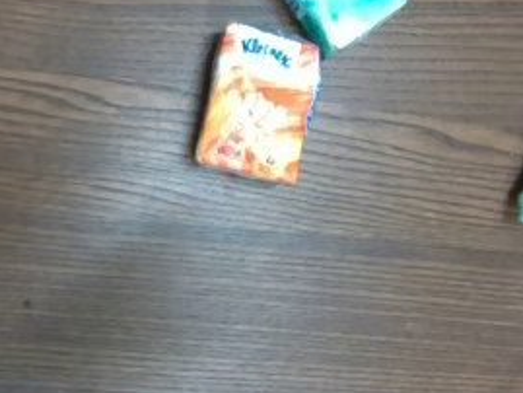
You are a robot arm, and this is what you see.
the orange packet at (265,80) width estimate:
5.2 centimeters.
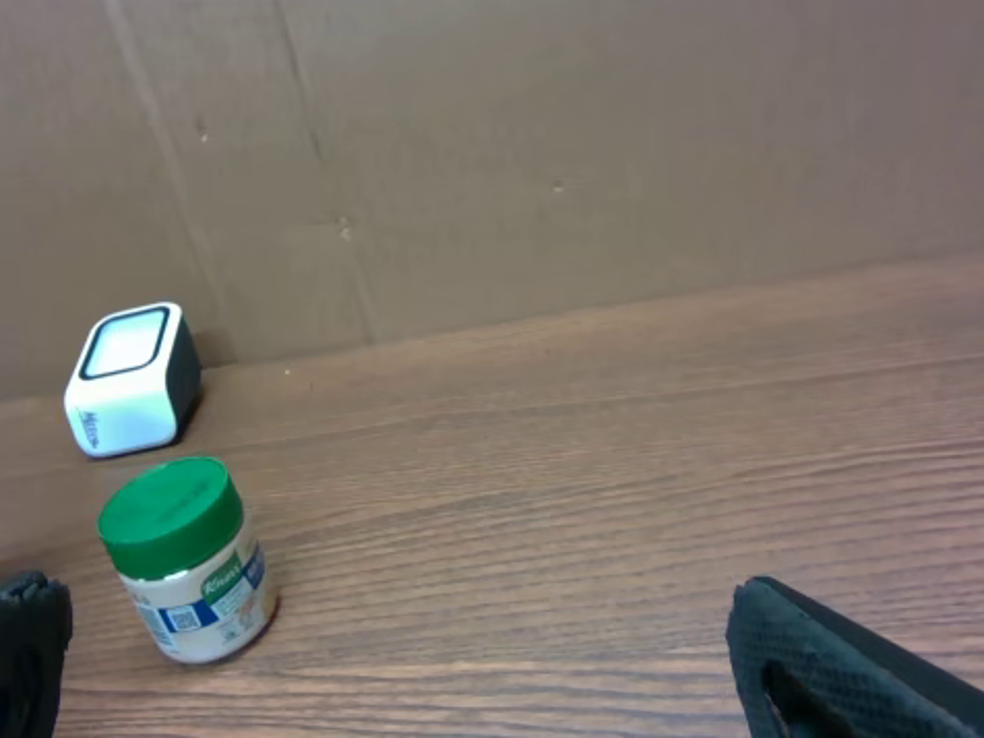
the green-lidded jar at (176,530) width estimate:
5.9 centimeters.
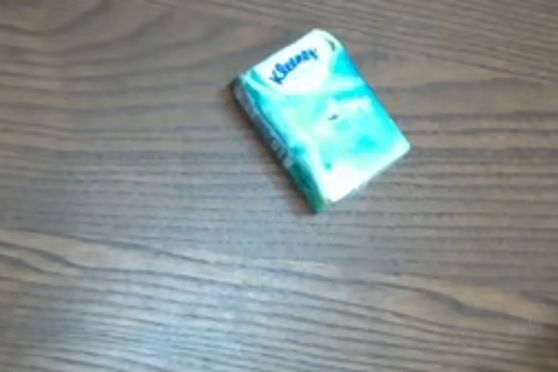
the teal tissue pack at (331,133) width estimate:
5.5 centimeters.
